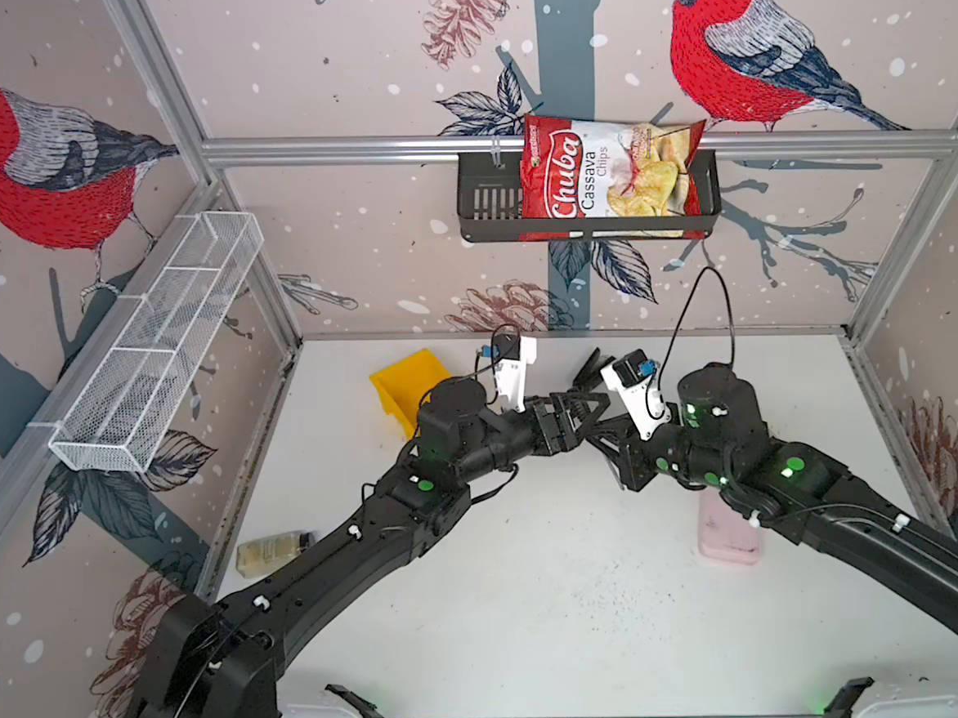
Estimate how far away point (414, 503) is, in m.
0.584
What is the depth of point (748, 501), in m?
0.544
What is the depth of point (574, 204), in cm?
89.7
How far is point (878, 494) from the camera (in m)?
0.519
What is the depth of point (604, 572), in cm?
90.9
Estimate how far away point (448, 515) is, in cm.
59.5
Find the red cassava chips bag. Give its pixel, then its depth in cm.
(581, 178), 89.7 cm
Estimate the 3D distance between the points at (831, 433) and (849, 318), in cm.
31.1
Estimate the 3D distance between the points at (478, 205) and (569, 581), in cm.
60.7
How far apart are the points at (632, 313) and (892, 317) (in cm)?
51.5
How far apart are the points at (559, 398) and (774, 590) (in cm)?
49.5
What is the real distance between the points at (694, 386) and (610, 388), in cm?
11.0
